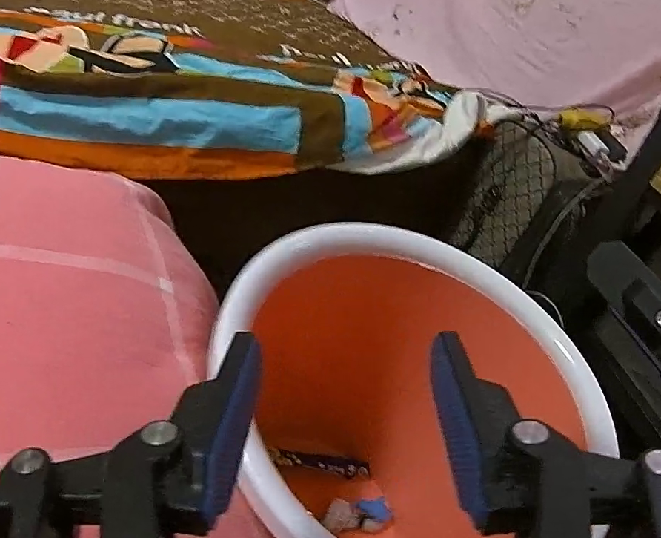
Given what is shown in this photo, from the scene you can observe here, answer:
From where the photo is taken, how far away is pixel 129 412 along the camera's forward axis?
15.8 centimetres

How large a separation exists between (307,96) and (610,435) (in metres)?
0.539

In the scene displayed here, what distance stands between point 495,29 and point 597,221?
2.467ft

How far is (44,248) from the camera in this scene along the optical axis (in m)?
0.186

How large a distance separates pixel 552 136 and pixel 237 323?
2.258ft

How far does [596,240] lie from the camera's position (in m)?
0.586

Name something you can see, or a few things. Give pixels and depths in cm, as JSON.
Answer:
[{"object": "colourful quilt", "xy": [142, 87], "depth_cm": 47.5}, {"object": "dark purple wrapper", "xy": [324, 462], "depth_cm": 46.1}]

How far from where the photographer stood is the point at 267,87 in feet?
1.872

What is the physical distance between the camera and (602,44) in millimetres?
810

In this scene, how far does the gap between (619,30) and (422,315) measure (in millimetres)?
891

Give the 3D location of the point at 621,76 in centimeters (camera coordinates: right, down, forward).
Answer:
(63.4, -40.7, 77.9)

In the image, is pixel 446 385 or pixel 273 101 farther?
pixel 273 101

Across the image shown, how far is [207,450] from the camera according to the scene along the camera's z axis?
0.075 metres

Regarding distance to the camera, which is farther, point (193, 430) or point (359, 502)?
point (359, 502)

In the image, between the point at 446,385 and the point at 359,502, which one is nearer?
the point at 446,385

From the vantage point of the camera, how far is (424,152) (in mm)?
669

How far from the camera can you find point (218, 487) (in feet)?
0.238

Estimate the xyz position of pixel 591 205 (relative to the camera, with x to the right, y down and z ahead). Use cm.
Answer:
(41.0, -9.4, 62.7)
